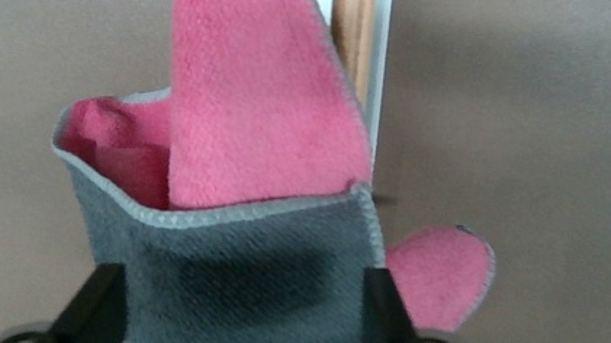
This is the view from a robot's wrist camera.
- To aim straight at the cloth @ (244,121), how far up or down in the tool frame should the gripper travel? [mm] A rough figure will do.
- 55 mm up.
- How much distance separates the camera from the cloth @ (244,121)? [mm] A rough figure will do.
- 167 mm.
